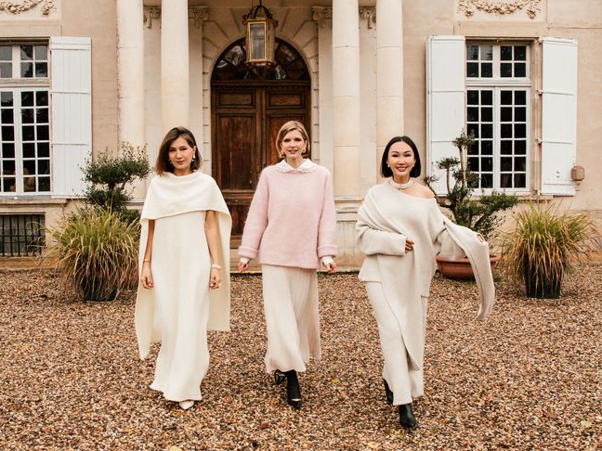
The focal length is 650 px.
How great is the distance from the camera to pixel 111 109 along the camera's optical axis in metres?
10.4

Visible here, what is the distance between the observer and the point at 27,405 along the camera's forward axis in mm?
3725

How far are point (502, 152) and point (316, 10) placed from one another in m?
3.89

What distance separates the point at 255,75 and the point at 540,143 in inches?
190

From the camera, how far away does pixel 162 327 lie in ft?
12.6

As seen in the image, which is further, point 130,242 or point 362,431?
point 130,242

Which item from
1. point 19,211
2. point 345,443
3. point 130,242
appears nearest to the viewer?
point 345,443

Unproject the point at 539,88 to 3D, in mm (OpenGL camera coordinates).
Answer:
(3926, 2259, -10682)

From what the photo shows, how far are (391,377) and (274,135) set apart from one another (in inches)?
299

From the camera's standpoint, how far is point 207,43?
10393mm

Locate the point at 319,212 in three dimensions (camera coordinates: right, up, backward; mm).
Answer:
(107, 75, -3831)

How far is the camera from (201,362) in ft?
12.4

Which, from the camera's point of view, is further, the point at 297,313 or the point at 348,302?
the point at 348,302

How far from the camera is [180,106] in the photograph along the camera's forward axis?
333 inches

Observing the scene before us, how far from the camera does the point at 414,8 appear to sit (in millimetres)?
10507

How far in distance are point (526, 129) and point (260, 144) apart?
446cm

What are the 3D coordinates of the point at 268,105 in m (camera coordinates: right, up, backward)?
(-0.54, 1.99, -10.66)

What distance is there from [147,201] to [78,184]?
22.4 feet

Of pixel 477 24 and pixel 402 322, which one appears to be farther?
pixel 477 24

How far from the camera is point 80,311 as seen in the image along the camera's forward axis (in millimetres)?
6347

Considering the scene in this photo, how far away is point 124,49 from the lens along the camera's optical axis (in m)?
8.45

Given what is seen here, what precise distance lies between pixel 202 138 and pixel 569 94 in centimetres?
609

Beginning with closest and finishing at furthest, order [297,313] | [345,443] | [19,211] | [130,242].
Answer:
[345,443], [297,313], [130,242], [19,211]
